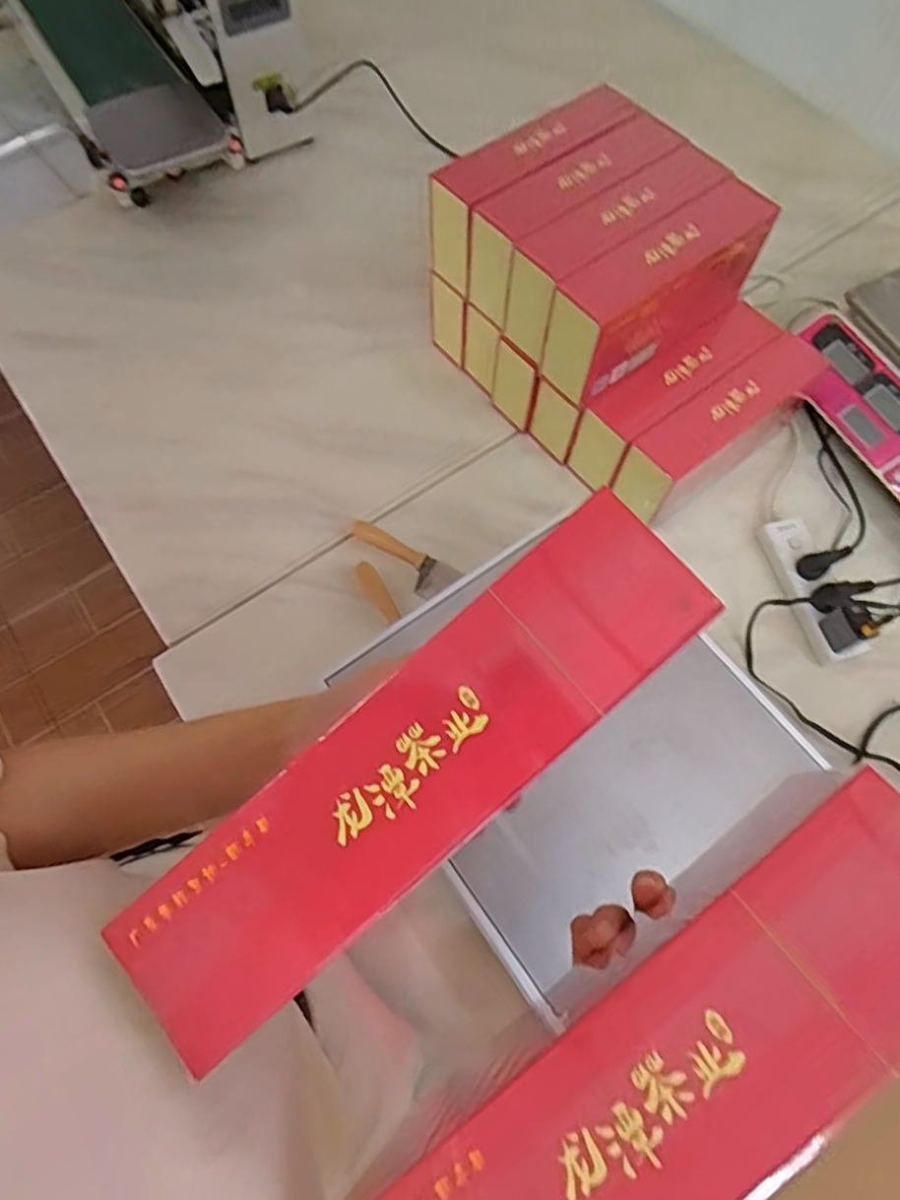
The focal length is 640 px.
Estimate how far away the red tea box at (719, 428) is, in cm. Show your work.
Edge pixels: (621, 501), (807, 343)
Actual size ≈ 29.1 cm
Size in pixels = √((807 − 621)² + (501 − 343)²) = 244 px
Distance from the camera = focal length × actual size ÷ size in pixels = 640 × 29.1 ÷ 244 = 76.3 cm
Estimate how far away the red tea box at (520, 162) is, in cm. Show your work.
Edge pixels: (608, 85), (433, 272)
Actual size ≈ 30.4 cm
Size in pixels = √((608 − 433)² + (272 − 85)²) = 256 px
Distance from the camera = focal length × actual size ÷ size in pixels = 640 × 30.4 ÷ 256 = 76.0 cm
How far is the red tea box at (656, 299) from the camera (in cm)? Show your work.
Edge pixels: (539, 373), (777, 208)
Actual size ≈ 31.1 cm
Size in pixels = √((777 − 539)² + (373 − 208)²) = 290 px
Distance from the camera = focal length × actual size ÷ size in pixels = 640 × 31.1 ÷ 290 = 68.6 cm
